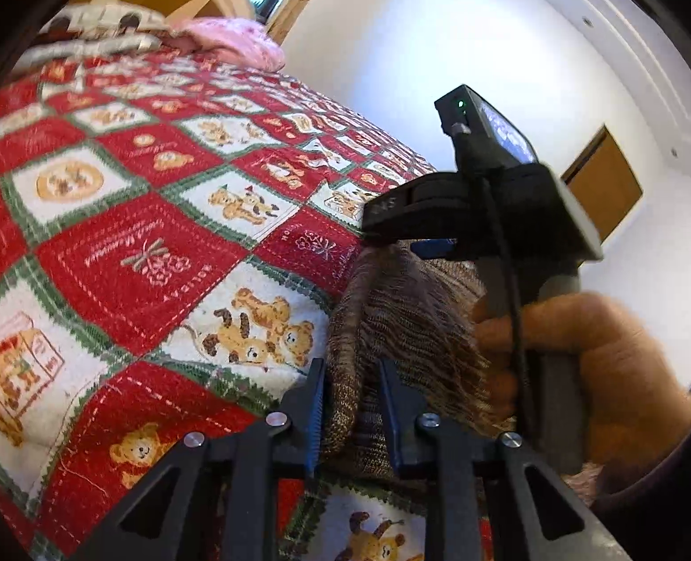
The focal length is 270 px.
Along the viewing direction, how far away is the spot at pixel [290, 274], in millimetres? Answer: The distance from the camera to the spot at pixel [290, 274] is 153 millimetres.
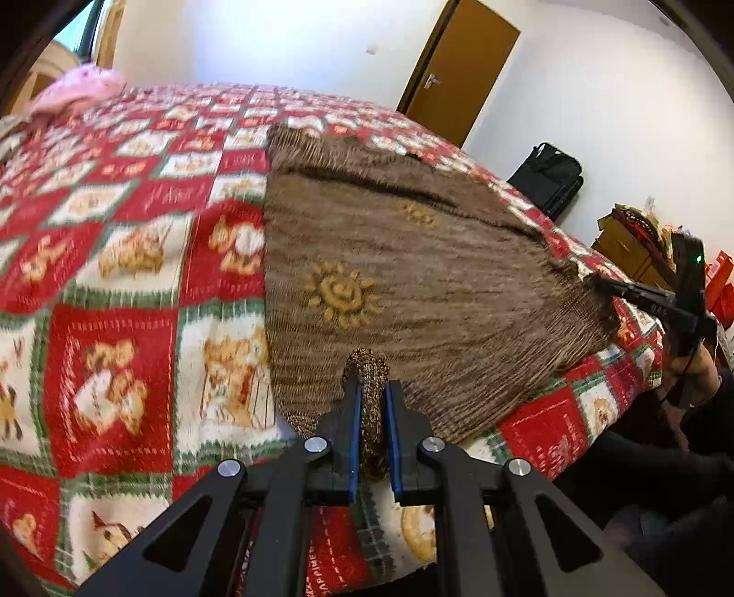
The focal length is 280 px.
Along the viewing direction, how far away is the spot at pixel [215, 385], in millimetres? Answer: The distance from the camera to the spot at pixel [215, 385] is 116 millimetres.
